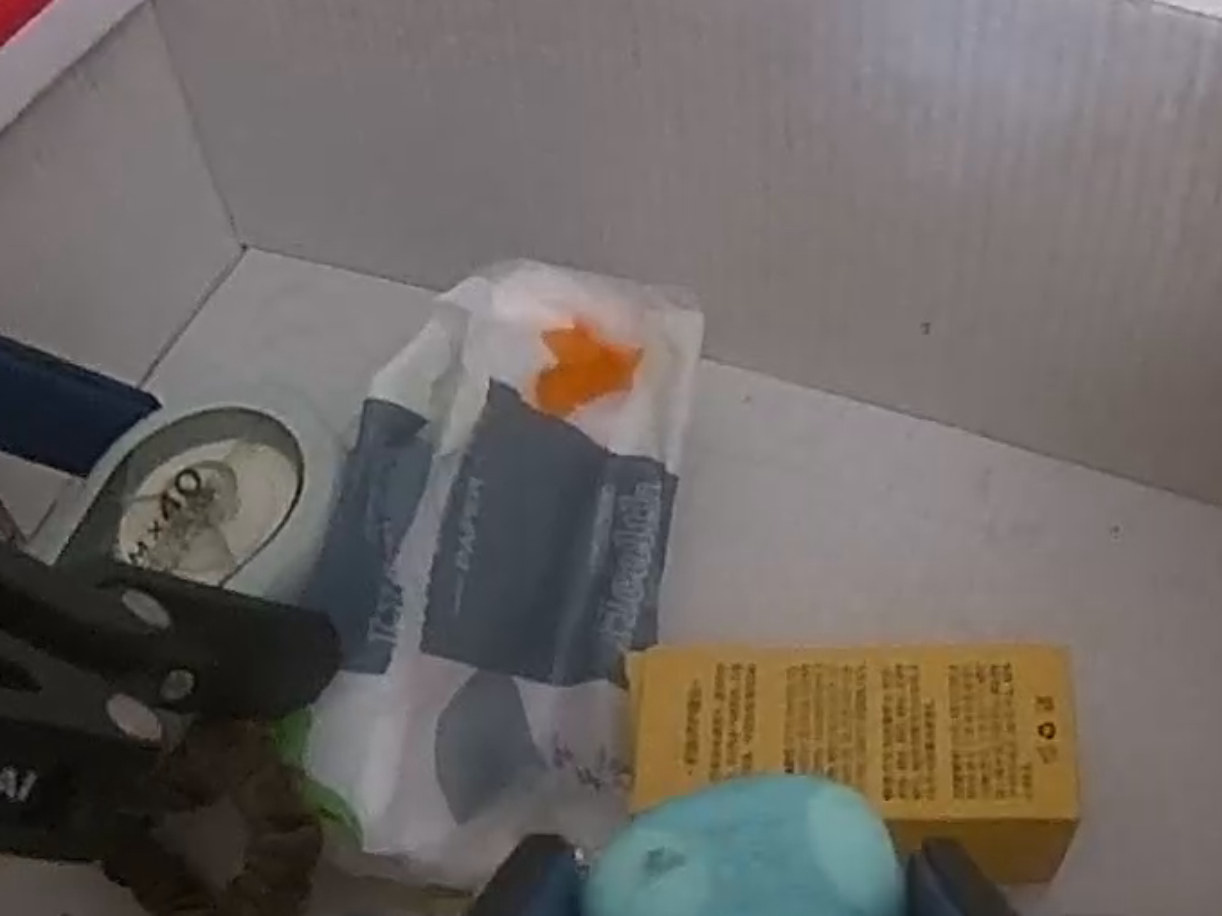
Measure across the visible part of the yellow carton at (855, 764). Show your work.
Real size ≈ 6.9 cm
Opposite edges: (636, 764), (1077, 764)
Size in the image = 1077 − 636 = 441 px
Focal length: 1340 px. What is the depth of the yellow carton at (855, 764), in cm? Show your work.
Distance = focal length × real size / size in the image = 1340 × 6.9 / 441 = 21.0 cm
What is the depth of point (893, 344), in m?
0.267
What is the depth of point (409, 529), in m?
0.209
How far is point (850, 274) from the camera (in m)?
0.257
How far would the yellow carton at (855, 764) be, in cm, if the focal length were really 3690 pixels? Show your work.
Distance = focal length × real size / size in the image = 3690 × 6.9 / 441 = 57.7 cm
